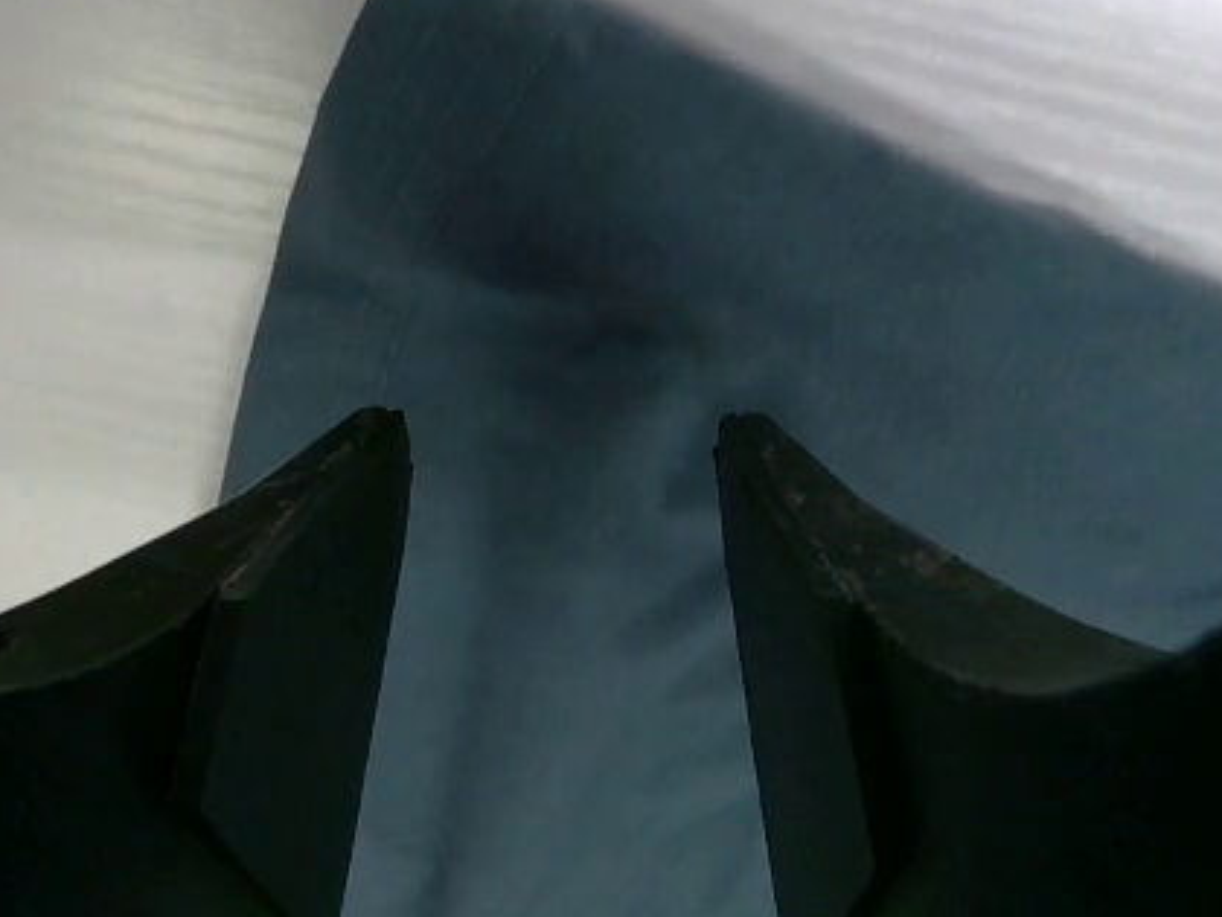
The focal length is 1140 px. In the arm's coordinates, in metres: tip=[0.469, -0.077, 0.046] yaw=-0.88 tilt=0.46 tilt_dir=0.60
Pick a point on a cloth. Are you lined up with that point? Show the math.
Cloth: pixel (568, 243)
Spot straight below the gripper: (559, 335)
Offset right in the picture ~ 0.002 m
Offset up in the picture ~ 0.015 m
Picture right, in the arm's axes = (cos(yaw), sin(yaw)) = (cos(-0.88), sin(-0.88)) = (0.637, -0.771)
Picture up, in the arm's axes = (-sin(yaw), cos(yaw)) = (0.771, 0.637)
Move = offset right * picture right + offset up * picture up = 0.002 * (0.637, -0.771) + 0.015 * (0.771, 0.637) = (0.013, 0.008) m
New position = tip + move = (0.469, -0.077) + (0.013, 0.008) = (0.482, -0.069) m
Length of the move = sqrt(0.013**2 + 0.008**2) = 0.015 m
Lined up (within 0.02 m)? 0.015 < 0.02, so yes
